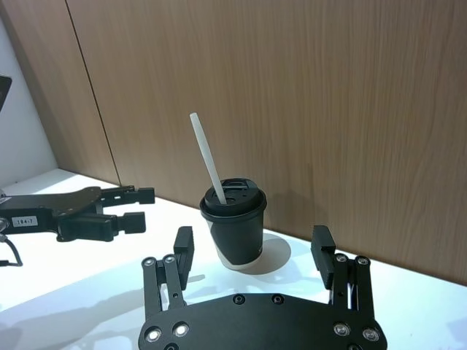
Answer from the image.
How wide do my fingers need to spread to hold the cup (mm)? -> 72
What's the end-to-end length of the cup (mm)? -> 123
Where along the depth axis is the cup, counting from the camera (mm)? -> 351
